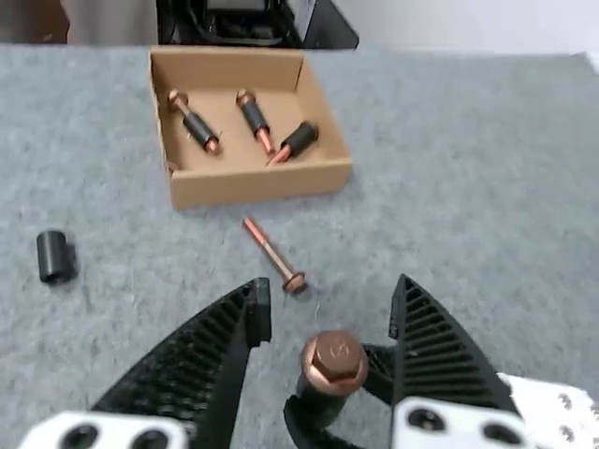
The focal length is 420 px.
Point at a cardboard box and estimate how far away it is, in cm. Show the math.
Pixel: (211, 74)
Edges: (158, 128), (331, 112)
Size in the image = √((331 - 158)² + (128 - 112)²) = 174 px
Physical size ≈ 15.7 cm
Depth = focal length × physical size / size in the image = 420 × 15.7 / 174 = 37.9 cm
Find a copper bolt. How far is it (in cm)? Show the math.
Pixel: (333, 355)
Edges: (301, 363), (367, 363)
Size in the image = 367 - 301 = 66 px
Physical size ≈ 2.2 cm
Depth = focal length × physical size / size in the image = 420 × 2.2 / 66 = 14.0 cm
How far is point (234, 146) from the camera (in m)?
0.390
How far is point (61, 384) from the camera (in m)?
0.275
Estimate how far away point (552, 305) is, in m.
0.366
